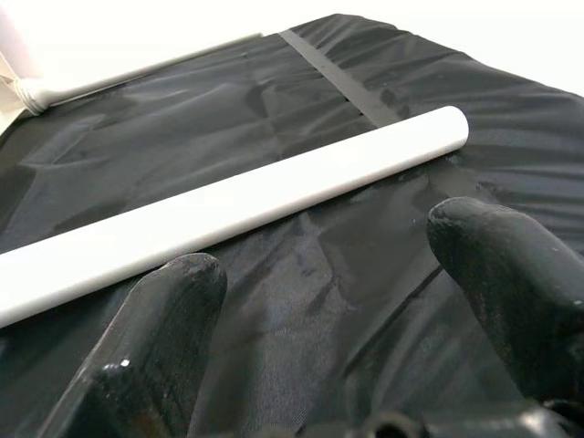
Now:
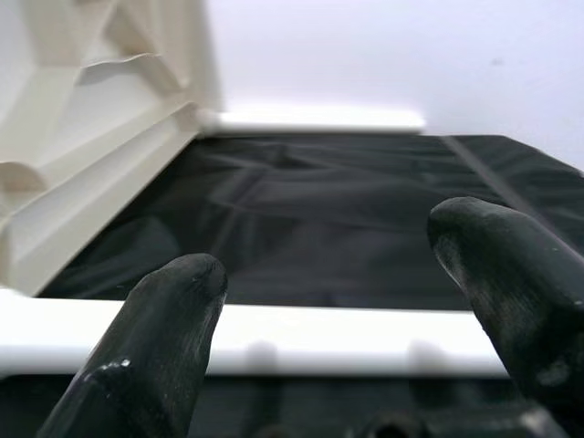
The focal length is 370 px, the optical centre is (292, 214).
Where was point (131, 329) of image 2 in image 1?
on the gripper
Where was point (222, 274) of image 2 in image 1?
on the gripper
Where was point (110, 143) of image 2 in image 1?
out of view
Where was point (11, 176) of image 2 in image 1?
out of view
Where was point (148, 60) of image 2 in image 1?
out of view
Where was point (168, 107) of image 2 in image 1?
out of view
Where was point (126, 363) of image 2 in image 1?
on the gripper
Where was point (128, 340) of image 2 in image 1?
on the gripper
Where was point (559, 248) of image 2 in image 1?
on the gripper
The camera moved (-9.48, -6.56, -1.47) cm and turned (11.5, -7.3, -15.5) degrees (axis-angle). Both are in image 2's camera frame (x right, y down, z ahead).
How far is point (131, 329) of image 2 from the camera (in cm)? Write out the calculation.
Match in image 1: it moves with the camera, so can't triangulate
Depth: about 6.5 cm
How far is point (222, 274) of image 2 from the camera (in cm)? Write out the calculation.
Match in image 1: it moves with the camera, so can't triangulate
Depth: about 9.7 cm
